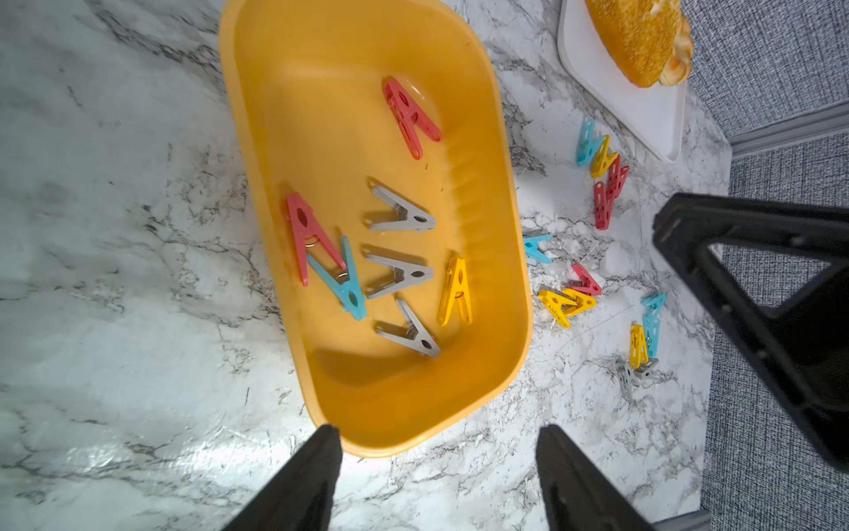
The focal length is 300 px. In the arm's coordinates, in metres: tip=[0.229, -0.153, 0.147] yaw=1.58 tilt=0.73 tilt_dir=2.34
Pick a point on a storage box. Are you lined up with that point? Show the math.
Storage box: at (285, 114)
Spot straight below the gripper: (330, 349)
Error right in the picture ≈ -0.028 m
Error up in the picture ≈ 0.144 m
Picture right, in the arm's axes = (cos(yaw), sin(yaw)) = (cos(1.58), sin(1.58)) = (-0.009, 1.000)
Picture up, in the arm's axes = (-sin(yaw), cos(yaw)) = (-1.000, -0.009)
Move = error right × picture right + error up × picture up = -0.028 × (-0.009, 1.000) + 0.144 × (-1.000, -0.009) = (-0.144, -0.029) m
Target = tip + move = (0.229, -0.153) + (-0.144, -0.029) = (0.085, -0.182) m
Distance to move = √((-0.144)² + (-0.029)²) = 0.147 m
Lined up (within 0.02 m)? 0.147 ≥ 0.02, so no
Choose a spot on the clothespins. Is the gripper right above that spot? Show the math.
Clothespins: at (410, 116)
Spot straight below the gripper: (330, 349)
Error right in the picture ≈ 0.057 m
Error up in the picture ≈ 0.160 m
Picture right, in the arm's axes = (cos(yaw), sin(yaw)) = (cos(1.58), sin(1.58)) = (-0.009, 1.000)
Picture up, in the arm's axes = (-sin(yaw), cos(yaw)) = (-1.000, -0.009)
Move = error right × picture right + error up × picture up = 0.057 × (-0.009, 1.000) + 0.160 × (-1.000, -0.009) = (-0.161, 0.056) m
Target = tip + move = (0.229, -0.153) + (-0.161, 0.056) = (0.068, -0.097) m
Distance to move = √((-0.161)² + 0.056²) = 0.170 m
Lined up (within 0.02 m)? 0.170 ≥ 0.02, so no
